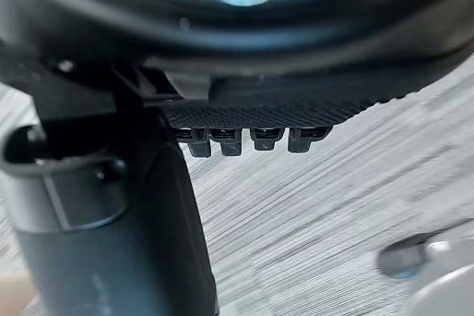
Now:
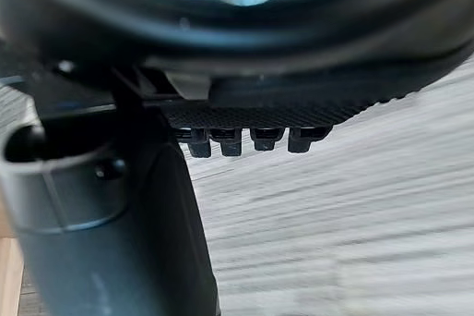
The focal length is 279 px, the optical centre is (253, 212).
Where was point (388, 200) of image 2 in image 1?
[271, 208]
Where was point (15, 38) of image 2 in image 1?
on the gripper
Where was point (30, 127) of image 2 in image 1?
on the gripper
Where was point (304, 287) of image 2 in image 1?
[235, 300]
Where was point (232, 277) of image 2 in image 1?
hidden
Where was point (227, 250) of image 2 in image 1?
hidden
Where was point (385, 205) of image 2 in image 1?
[269, 213]
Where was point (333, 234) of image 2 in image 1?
[241, 249]
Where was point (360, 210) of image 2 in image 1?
[254, 223]
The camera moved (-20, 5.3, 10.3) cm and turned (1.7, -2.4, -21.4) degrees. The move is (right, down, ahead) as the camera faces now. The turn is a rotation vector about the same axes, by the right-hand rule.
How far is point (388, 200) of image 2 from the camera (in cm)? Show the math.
Same point in image 1: (271, 208)
Lens distortion: small
Corrected for the turn = (271, 208) rotated by (-1.7, 2.4, 21.4) degrees = (281, 225)
Disparity in x = 281 - 388 = -107 px
Pixels from centre = 281 - 253 = 28 px
Depth = (focal length × move right - pixels from centre × move ahead) / disparity = (279 × (-20) - 28 × 10.3) / (-107) = (-5580 - 288.4) / (-107) = -5868.4 / (-107) = 54.8 cm
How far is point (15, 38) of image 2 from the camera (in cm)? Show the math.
Same point in image 1: it moves with the camera, so can't triangulate
Estimated depth ≈ 4.5 cm
